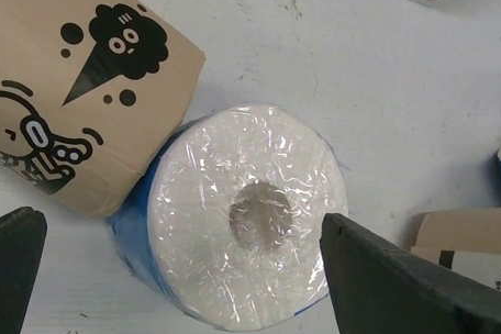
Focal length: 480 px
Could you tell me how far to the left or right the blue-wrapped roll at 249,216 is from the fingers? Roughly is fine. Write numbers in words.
right: thirty millimetres

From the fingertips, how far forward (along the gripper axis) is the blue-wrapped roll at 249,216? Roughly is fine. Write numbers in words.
forty-five millimetres

